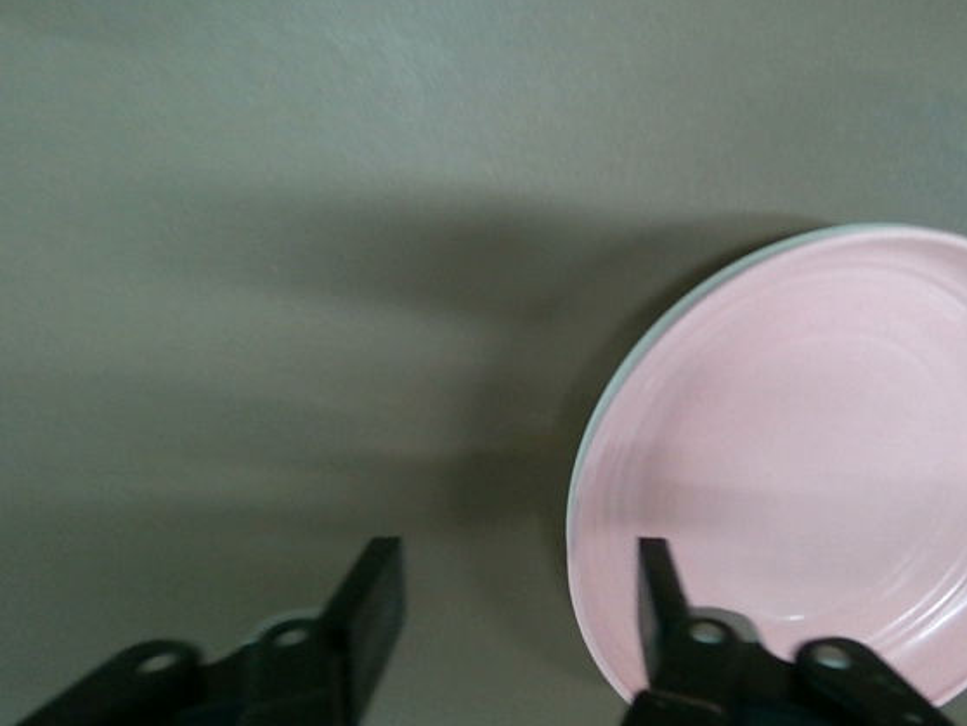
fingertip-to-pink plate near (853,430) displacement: 11.9 cm to the right, then 1.3 cm up, then 8.5 cm forward.
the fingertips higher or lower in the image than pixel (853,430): Lower.
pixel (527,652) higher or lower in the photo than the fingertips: Lower.
